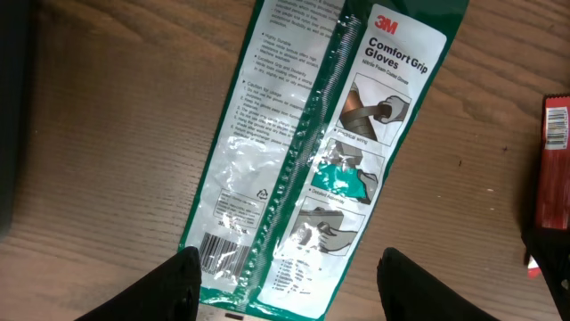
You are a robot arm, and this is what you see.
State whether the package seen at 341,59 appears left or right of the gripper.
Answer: right
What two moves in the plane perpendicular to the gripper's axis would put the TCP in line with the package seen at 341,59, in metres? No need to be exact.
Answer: 0.04 m to the right and 0.05 m up
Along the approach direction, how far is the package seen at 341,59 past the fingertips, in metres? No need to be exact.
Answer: 0.14 m
